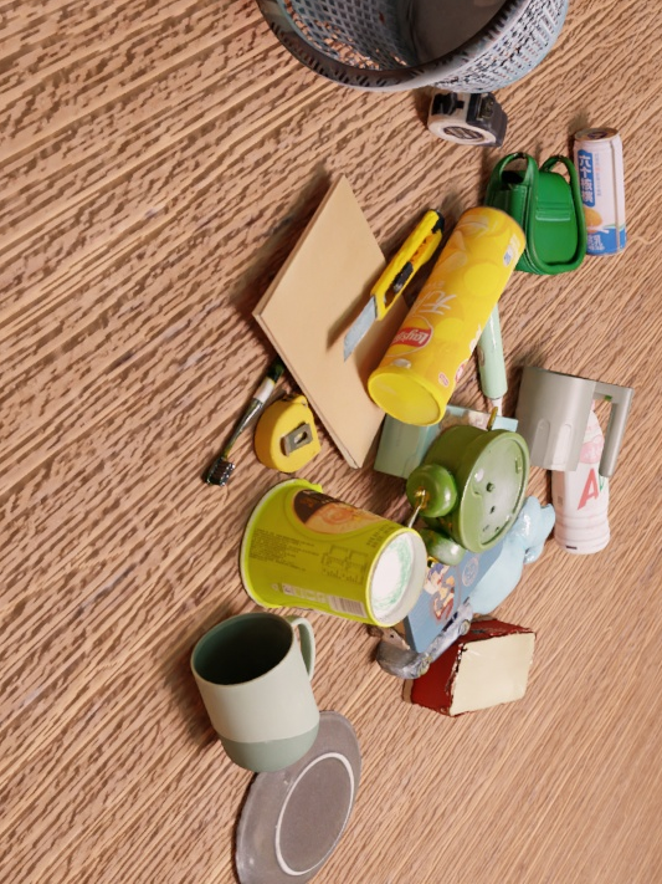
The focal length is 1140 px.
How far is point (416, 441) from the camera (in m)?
1.08
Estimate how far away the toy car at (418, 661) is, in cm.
113.6
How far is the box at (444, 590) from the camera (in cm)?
112.3
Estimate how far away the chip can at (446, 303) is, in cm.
103.0
